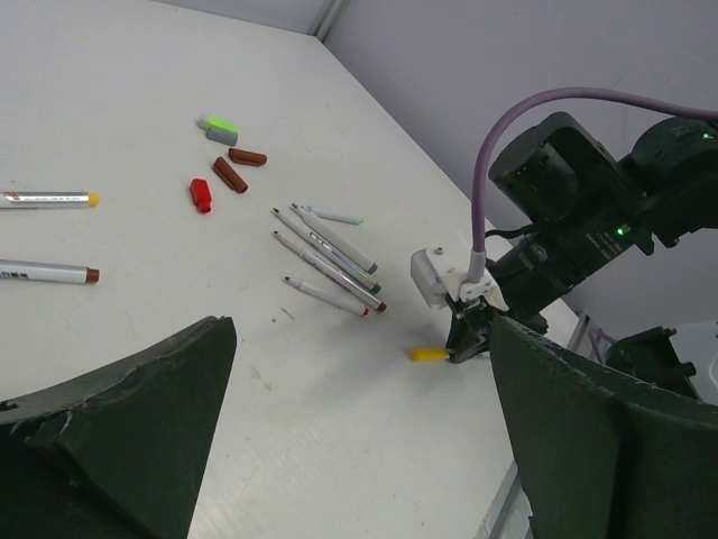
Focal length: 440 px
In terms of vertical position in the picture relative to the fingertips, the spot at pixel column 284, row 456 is further down.
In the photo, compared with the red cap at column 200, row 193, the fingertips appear lower.
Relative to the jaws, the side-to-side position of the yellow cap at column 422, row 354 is 0.059 metres to the right.
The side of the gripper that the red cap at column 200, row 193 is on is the left.
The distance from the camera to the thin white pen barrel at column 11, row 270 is 0.263 metres.
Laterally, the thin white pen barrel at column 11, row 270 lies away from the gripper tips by 0.212 metres to the left.
